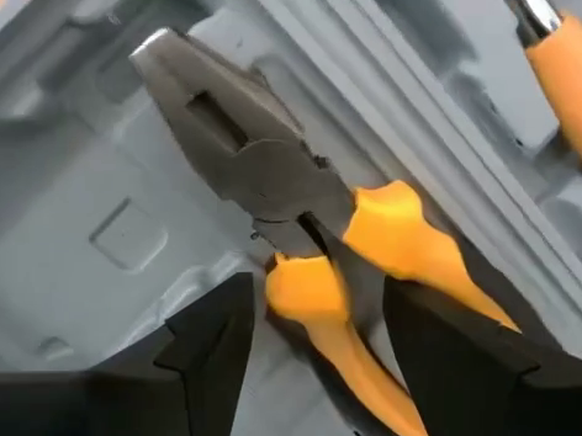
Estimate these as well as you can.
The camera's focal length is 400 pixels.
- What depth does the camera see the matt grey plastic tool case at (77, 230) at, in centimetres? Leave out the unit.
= 10.3
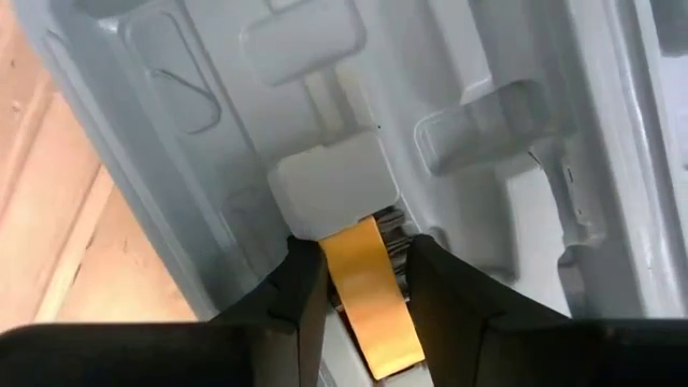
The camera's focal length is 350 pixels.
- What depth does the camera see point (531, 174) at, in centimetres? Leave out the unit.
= 9.9
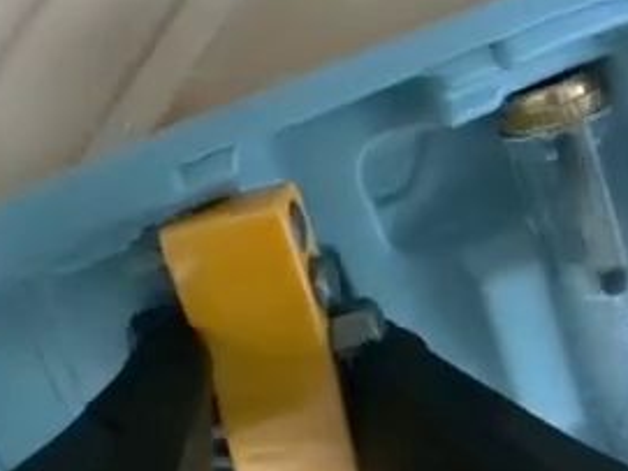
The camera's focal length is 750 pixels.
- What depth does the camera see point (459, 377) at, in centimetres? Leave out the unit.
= 8.6
